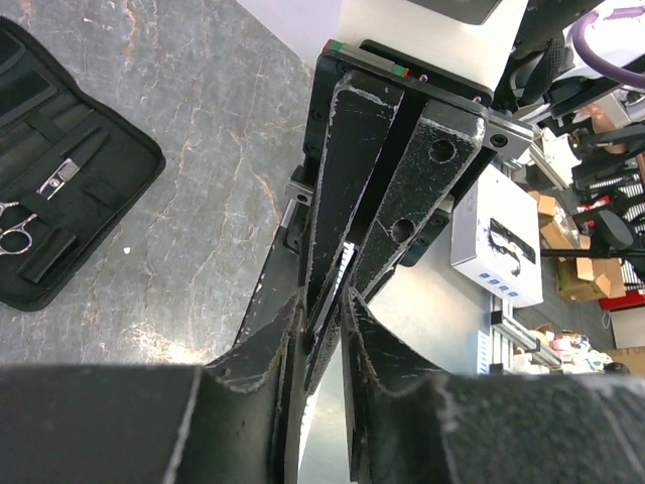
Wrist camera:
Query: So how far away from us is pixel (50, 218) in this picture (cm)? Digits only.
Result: 36.9
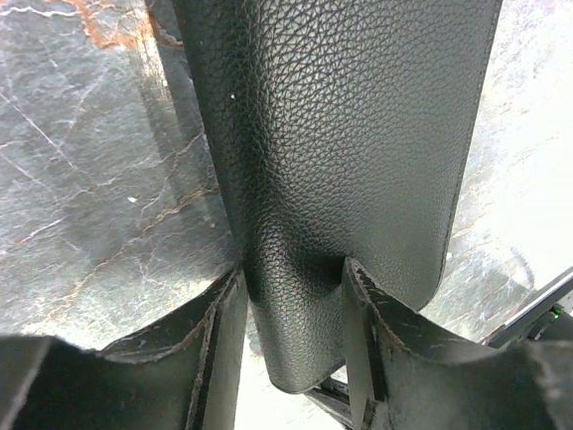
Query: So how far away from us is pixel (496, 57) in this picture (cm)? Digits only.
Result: 17.8
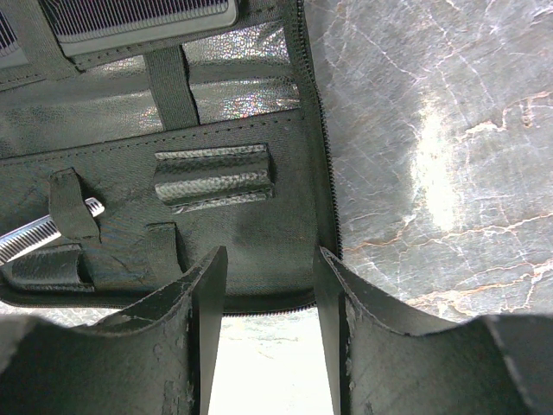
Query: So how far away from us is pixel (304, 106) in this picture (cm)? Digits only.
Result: 12.8
